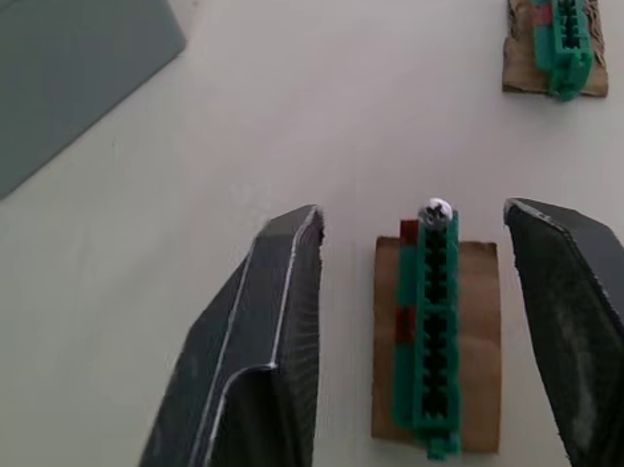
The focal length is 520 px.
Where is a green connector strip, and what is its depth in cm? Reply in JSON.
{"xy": [434, 324], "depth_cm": 10.5}
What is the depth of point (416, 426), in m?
0.095
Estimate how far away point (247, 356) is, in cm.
6.2
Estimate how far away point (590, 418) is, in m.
0.067
